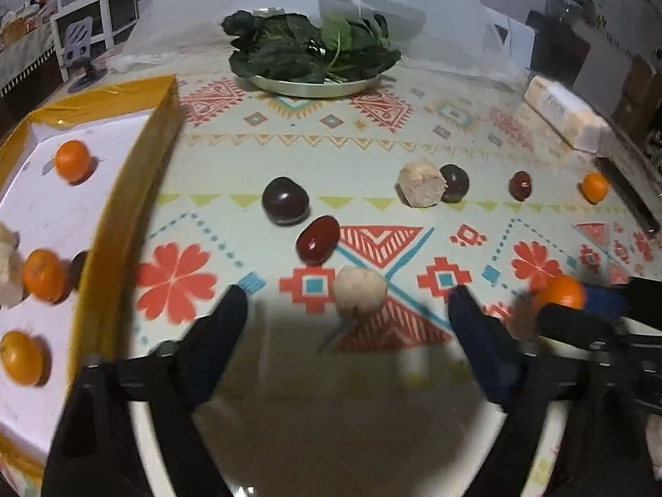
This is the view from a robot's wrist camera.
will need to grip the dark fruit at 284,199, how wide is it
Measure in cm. 2.9 centimetres
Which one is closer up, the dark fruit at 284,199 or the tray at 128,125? the dark fruit
